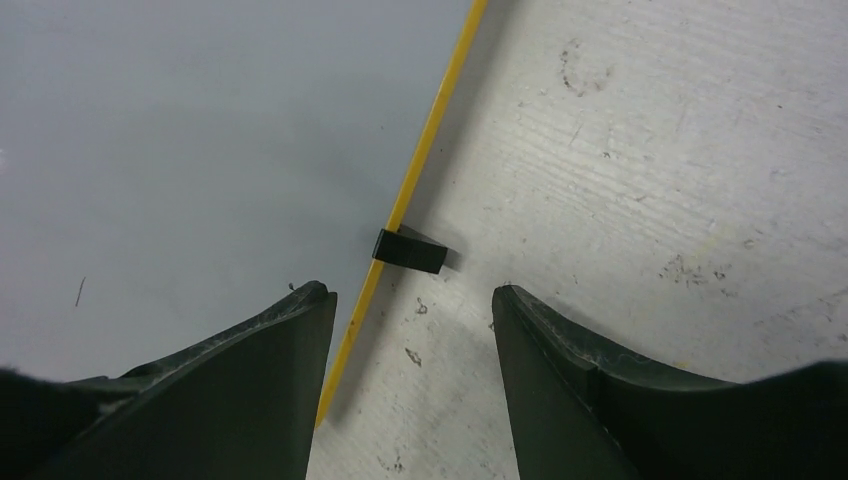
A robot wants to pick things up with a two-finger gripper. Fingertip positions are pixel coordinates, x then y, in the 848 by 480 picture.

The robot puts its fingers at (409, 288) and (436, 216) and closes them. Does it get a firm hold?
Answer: Yes

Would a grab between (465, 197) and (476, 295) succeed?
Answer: No

